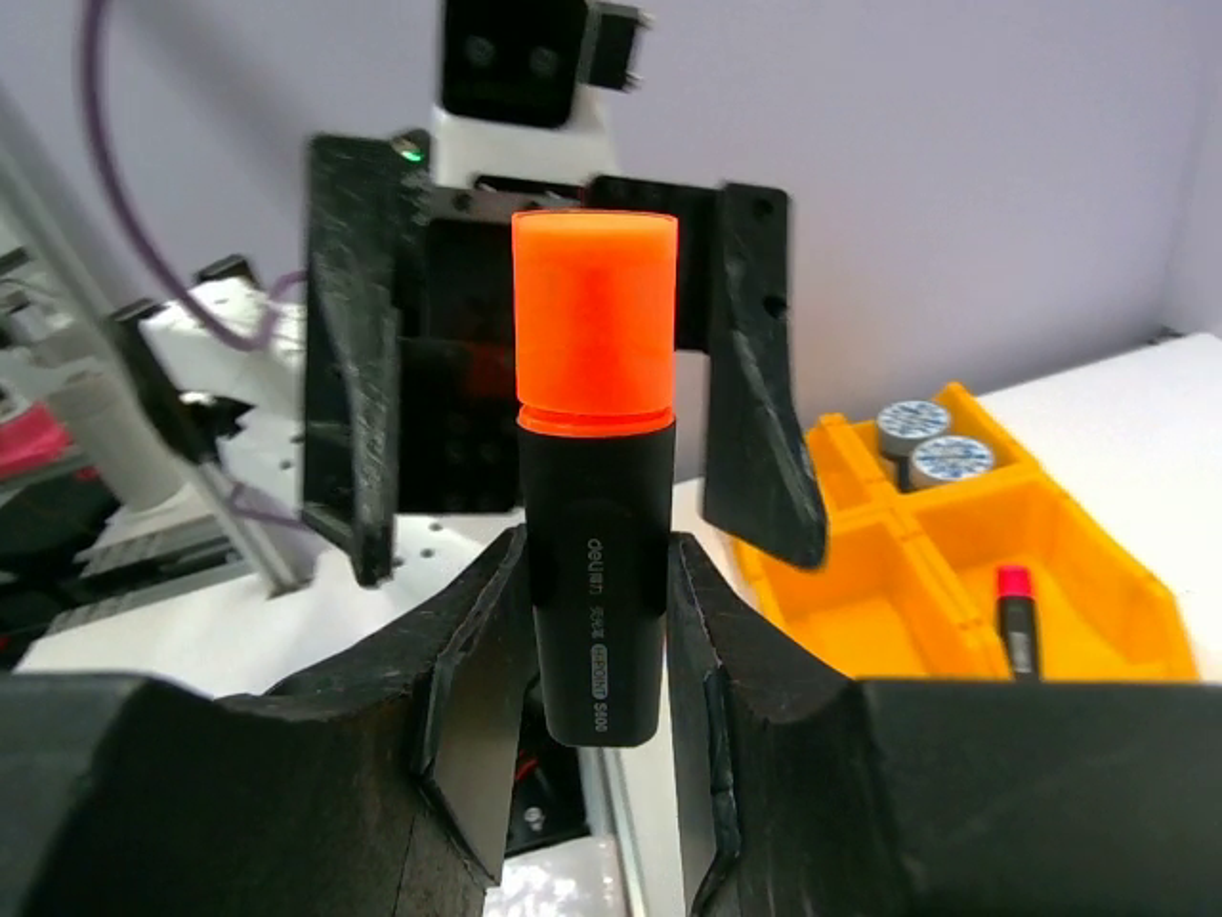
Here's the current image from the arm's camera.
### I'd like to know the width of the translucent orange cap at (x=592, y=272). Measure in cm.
2.6

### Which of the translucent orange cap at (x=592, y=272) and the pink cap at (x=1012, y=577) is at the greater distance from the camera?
pink cap

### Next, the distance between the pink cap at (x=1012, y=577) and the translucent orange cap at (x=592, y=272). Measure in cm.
55.4

